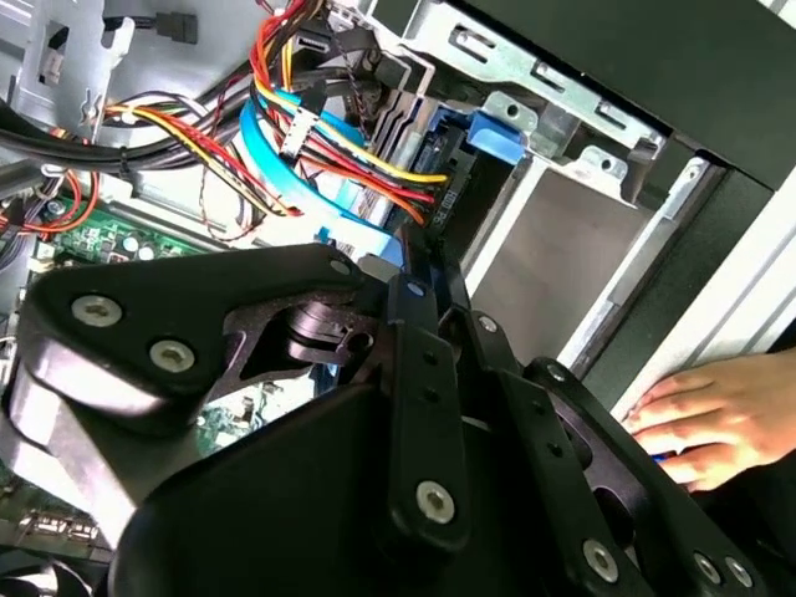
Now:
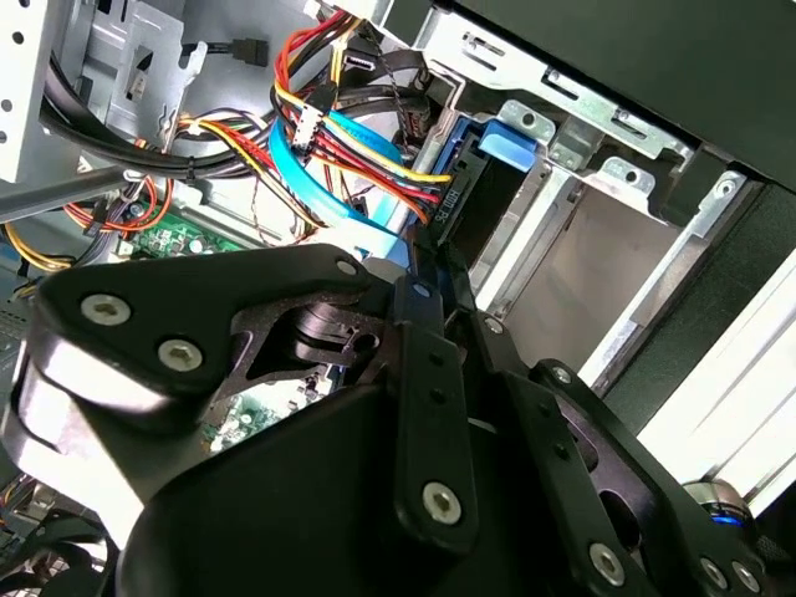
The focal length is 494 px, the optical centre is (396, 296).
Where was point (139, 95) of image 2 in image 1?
[54, 78]
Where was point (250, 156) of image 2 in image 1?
[197, 144]
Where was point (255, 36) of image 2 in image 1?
[181, 10]
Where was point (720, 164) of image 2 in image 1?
[689, 152]
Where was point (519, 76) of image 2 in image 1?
[509, 69]
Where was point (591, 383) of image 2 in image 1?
[573, 363]
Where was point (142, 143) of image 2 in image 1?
[60, 133]
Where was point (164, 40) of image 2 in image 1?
[82, 15]
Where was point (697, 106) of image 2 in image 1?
[673, 98]
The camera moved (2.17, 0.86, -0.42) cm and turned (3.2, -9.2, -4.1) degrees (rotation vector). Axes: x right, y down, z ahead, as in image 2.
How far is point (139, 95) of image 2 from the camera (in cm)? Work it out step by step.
In image 1: (54, 78)
Lens distortion: small
Corrected for the turn = (54, 78) rotated by (-3.2, 9.2, 4.1) degrees = (180, 109)
Shift in x = 180 - 139 = 41 px
Pixels from centre = 180 - 396 = -216 px
Depth = (focal length · move right - pixels from centre · move ahead) / shift = (494 · 2.17 - (-216) · (-0.42)) / 41 = (1071.98 - 90.72) / 41 = 981.26 / 41 = 23.9 cm
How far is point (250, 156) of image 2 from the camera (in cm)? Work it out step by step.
In image 1: (197, 144)
Lens distortion: small
Corrected for the turn = (197, 144) rotated by (-3.2, 9.2, 4.1) degrees = (296, 170)
Shift in x = 296 - 250 = 46 px
Pixels from centre = 296 - 396 = -100 px
Depth = (focal length · move right - pixels from centre · move ahead) / shift = (494 · 2.17 - (-100) · (-0.42)) / 46 = (1071.98 - 42) / 46 = 1029.98 / 46 = 22.4 cm
